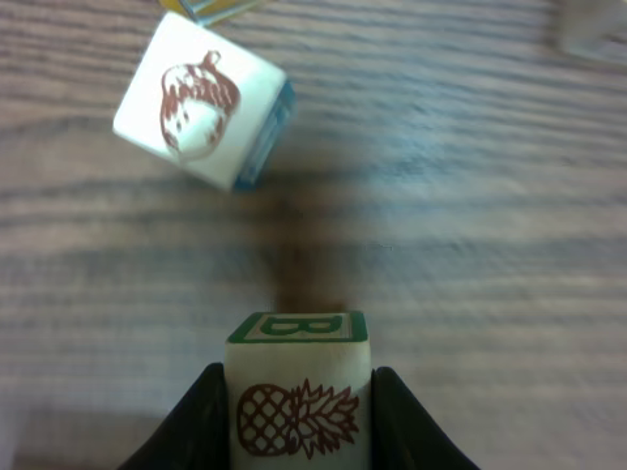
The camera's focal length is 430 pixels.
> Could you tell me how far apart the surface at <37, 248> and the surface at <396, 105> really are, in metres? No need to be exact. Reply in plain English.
A string stretched from the surface at <37, 248> to the surface at <396, 105> would measure 0.12 m.
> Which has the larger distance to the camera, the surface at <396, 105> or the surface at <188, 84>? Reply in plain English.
Between the surface at <396, 105> and the surface at <188, 84>, the greater distance from the camera belongs to the surface at <396, 105>.
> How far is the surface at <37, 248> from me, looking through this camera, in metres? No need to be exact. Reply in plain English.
The surface at <37, 248> has a depth from the camera of 0.13 m.
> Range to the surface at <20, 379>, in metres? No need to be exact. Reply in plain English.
Seen from the camera, the surface at <20, 379> lies at a depth of 0.13 m.
